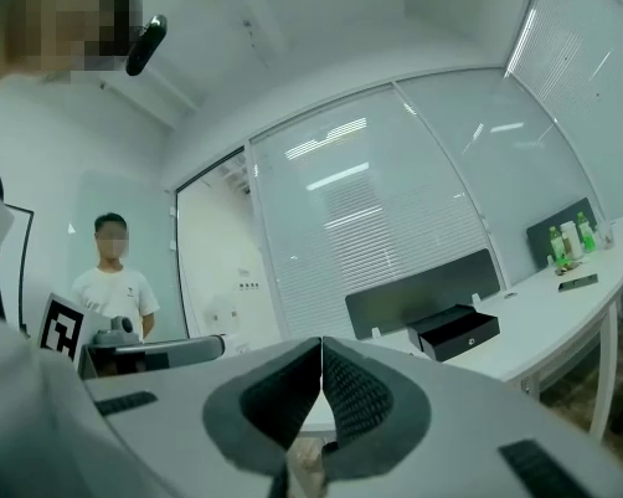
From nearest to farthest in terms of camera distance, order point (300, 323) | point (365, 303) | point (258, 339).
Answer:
point (365, 303) → point (300, 323) → point (258, 339)

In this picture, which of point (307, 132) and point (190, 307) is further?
point (190, 307)

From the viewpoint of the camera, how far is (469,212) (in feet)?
2.711

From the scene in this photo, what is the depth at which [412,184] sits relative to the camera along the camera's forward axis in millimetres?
955

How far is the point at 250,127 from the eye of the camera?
4.593 feet

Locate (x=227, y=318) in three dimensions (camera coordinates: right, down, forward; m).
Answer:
(-0.905, 0.747, 1.870)

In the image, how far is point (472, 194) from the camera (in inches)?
32.62

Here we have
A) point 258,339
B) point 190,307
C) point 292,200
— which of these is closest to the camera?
point 292,200

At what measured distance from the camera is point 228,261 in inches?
98.20

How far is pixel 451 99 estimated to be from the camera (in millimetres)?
937

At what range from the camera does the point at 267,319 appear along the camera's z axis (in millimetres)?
2880

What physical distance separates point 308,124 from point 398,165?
29.51 inches

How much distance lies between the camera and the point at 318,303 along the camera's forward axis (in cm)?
100.7

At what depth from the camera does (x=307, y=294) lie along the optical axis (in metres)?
1.036

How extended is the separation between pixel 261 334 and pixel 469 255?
2691 mm

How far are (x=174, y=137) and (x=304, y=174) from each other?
196.1 cm

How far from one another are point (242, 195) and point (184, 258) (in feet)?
6.376

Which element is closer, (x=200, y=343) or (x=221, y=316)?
(x=200, y=343)

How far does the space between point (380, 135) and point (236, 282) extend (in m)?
2.387

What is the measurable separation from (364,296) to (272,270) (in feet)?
1.831

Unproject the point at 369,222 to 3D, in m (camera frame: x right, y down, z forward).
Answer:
(0.319, -0.145, 1.000)

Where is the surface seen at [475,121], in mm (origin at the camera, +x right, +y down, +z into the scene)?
(1117, -884, 863)

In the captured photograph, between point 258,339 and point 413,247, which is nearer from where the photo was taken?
point 413,247
